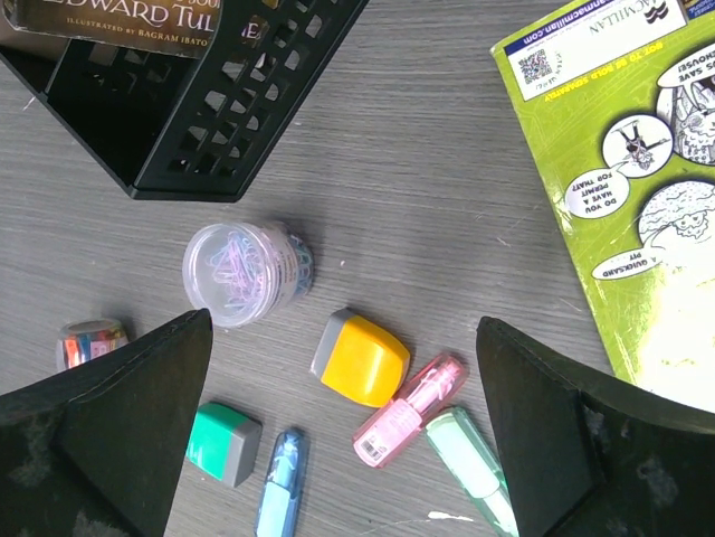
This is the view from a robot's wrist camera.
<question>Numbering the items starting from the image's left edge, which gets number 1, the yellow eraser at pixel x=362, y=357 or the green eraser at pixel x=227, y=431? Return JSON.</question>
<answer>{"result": "the green eraser"}</answer>
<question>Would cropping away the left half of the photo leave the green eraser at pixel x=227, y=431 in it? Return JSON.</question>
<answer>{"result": "no"}</answer>
